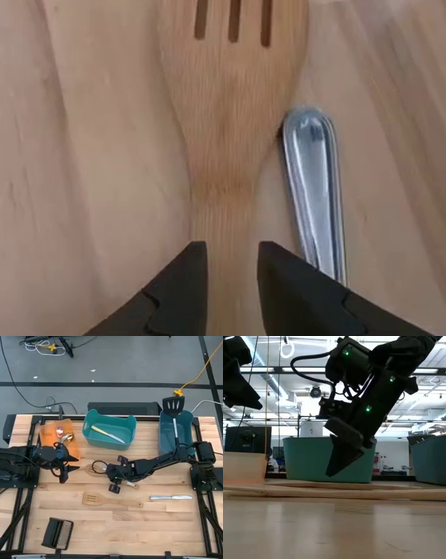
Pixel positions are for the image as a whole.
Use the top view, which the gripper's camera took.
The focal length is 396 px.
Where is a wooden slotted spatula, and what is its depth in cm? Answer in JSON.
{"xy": [233, 102], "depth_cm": 14.0}
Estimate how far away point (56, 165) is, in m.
0.14
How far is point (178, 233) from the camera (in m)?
0.13
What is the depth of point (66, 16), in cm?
15.0
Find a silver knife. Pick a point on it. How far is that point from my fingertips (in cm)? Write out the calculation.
Where the fingertips would meet: pixel (239, 257), depth ≈ 10.9 cm
Silver knife: pixel (314, 199), depth ≈ 13.7 cm
Forward = object depth − fingertip depth = 13.7 − 10.9 = 2.8 cm
Right of the fingertips ≈ 2.9 cm
Down from the fingertips ≈ -1.5 cm
Total distance = √(forward² + right² + down²) = √(2.8² + 2.9² + (-1.5)²) = 4.3 cm
